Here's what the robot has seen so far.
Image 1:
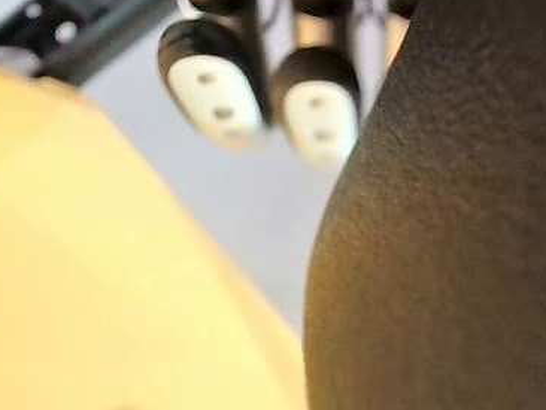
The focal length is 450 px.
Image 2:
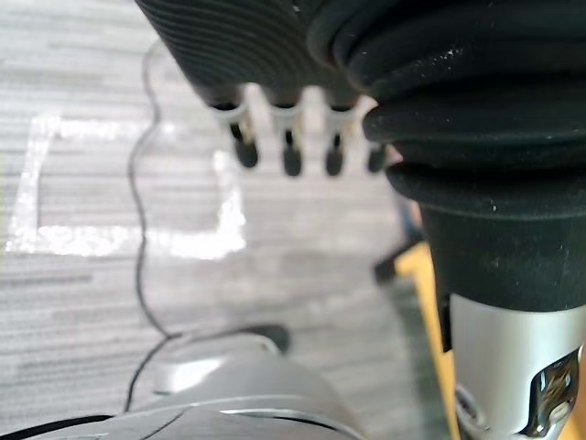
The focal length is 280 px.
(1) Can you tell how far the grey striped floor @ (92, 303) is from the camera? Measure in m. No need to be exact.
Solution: 0.46m
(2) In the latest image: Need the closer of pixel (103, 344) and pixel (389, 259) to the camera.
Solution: pixel (103, 344)
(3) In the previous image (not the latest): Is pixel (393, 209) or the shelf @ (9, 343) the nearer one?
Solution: pixel (393, 209)
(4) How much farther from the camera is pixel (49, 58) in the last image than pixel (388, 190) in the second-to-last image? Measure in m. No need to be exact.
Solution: 0.54m
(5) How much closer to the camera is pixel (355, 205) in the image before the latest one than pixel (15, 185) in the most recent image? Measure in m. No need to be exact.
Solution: 0.43m
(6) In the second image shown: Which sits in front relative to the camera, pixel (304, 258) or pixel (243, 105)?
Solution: pixel (243, 105)
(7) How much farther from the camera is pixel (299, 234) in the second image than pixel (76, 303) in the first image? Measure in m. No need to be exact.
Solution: 0.45m
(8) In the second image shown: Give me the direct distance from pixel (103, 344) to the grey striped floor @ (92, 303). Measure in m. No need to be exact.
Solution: 0.07m
